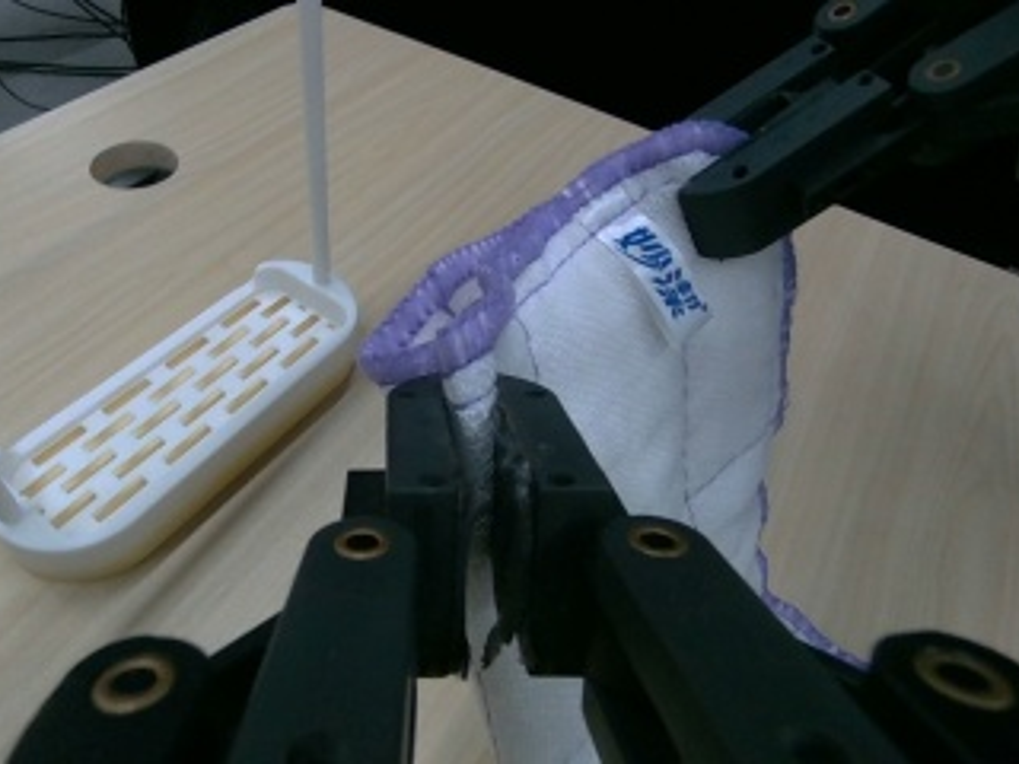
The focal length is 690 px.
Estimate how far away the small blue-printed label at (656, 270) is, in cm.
13.0
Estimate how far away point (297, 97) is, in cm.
46.3
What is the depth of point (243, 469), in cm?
27.0
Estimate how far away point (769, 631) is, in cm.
5.6
